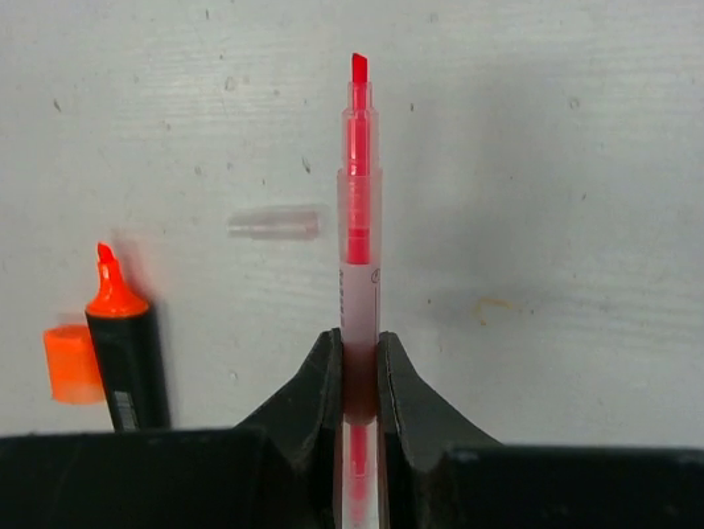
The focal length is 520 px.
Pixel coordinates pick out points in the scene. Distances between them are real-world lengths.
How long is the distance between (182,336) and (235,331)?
0.083 ft

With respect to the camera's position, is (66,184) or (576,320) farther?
(66,184)

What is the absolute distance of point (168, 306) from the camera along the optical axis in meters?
0.217

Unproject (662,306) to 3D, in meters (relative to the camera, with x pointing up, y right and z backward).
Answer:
(-0.014, 0.101, -0.166)

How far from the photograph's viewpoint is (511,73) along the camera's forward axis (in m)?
0.158

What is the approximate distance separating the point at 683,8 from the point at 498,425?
0.147 metres

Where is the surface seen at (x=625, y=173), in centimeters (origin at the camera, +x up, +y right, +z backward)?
(2.8, 8.5, -15.7)

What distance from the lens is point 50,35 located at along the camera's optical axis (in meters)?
0.196

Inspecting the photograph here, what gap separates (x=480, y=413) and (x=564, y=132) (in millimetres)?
104

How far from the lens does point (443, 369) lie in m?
0.193

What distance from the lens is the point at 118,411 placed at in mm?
223

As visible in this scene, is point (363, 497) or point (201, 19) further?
point (201, 19)

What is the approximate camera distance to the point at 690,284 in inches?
6.36

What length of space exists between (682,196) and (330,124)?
114 mm

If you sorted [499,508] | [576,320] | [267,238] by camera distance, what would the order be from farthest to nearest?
[267,238] → [576,320] → [499,508]

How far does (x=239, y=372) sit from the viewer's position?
21.7 centimetres

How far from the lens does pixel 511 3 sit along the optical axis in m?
0.152

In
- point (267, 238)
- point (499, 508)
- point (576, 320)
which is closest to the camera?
point (499, 508)

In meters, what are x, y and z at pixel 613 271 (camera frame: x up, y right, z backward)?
(-0.002, 0.085, -0.167)

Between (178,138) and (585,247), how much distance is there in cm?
14.9

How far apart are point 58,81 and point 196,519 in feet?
0.711

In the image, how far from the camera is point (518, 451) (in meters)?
0.033

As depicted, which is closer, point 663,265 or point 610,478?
point 610,478
